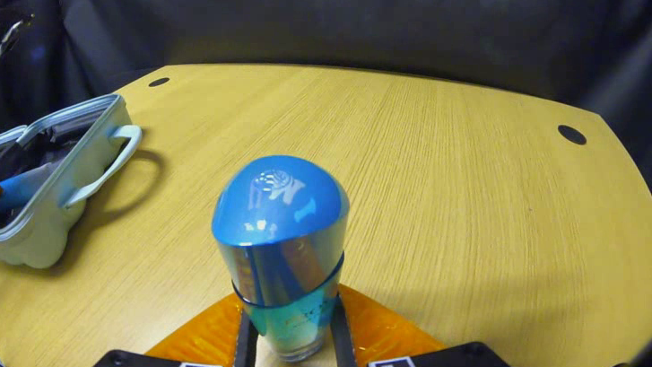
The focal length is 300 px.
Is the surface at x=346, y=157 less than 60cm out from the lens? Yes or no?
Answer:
yes
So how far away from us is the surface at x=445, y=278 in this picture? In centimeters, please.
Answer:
19.5cm
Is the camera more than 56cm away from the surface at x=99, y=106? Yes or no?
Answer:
no
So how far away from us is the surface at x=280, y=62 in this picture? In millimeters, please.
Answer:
571mm
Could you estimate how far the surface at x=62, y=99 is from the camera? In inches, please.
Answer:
25.6in
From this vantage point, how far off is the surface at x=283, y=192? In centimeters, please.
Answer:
7.6cm
